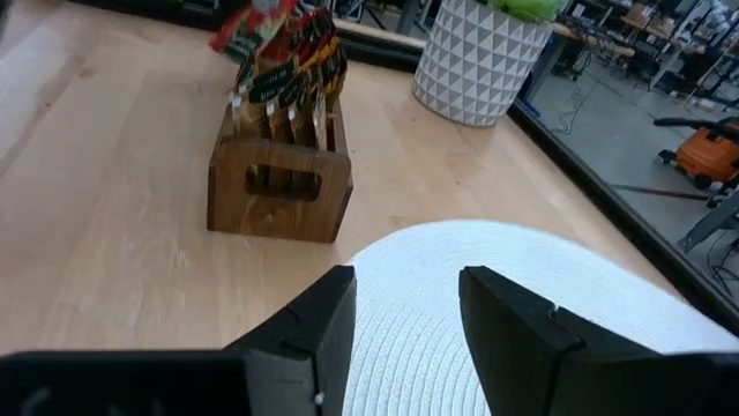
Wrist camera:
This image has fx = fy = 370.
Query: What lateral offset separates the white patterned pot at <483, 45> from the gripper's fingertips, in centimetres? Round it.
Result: 11 cm to the right, more or less.
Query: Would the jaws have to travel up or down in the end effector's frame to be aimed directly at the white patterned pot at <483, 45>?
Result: The gripper should go up.
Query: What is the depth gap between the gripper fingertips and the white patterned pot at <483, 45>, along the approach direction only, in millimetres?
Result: 334 mm along the approach axis.
